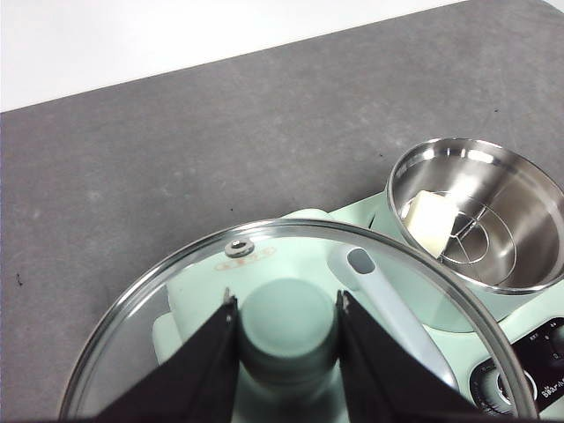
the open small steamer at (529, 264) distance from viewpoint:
0.37 meters.
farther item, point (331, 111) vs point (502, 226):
Point (331, 111).
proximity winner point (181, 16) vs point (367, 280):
Point (367, 280).
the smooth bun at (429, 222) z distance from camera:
0.35 meters.
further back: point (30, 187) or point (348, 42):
Point (348, 42).
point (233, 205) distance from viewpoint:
0.49 meters.
